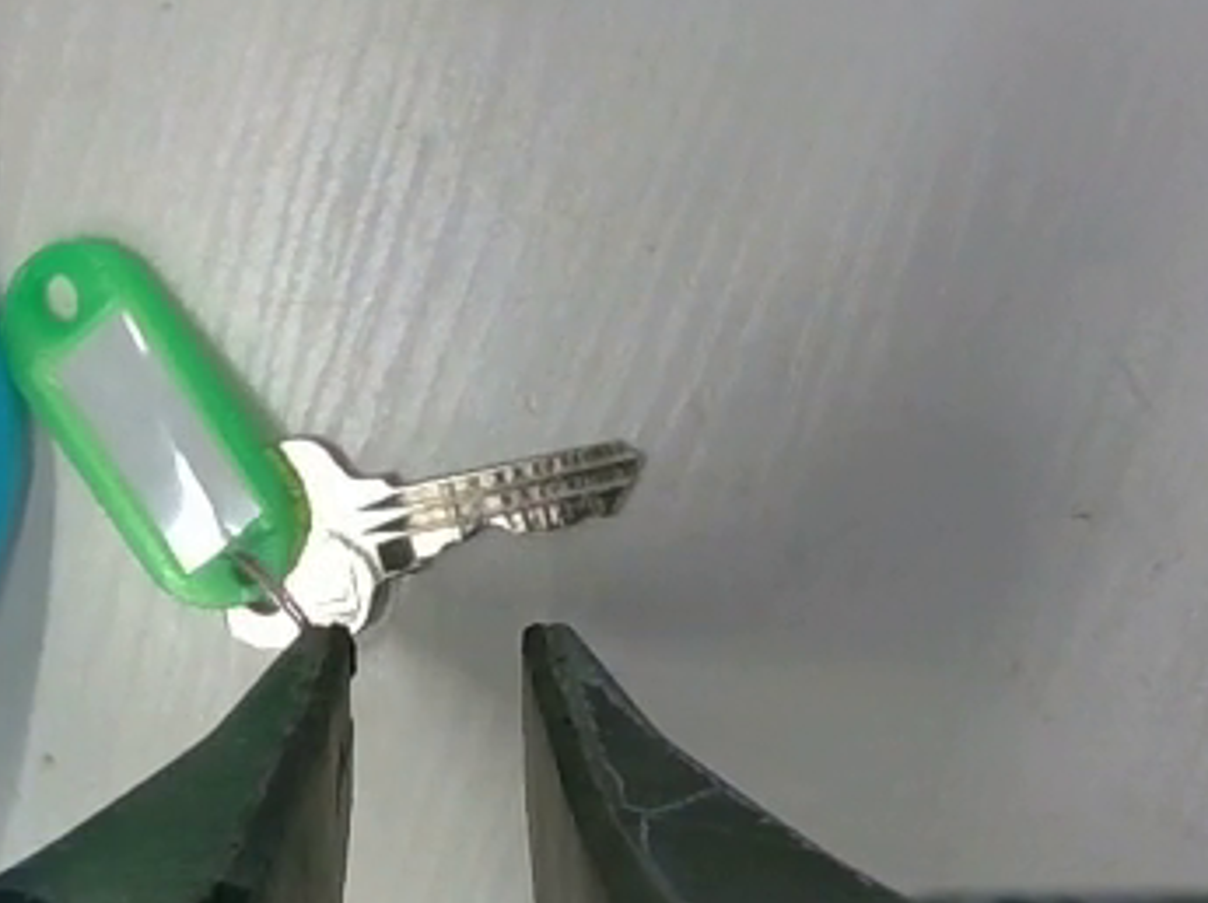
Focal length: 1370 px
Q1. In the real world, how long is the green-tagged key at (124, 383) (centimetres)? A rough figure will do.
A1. Roughly 5 centimetres.

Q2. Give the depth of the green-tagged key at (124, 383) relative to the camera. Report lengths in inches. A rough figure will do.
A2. Roughly 6 inches.

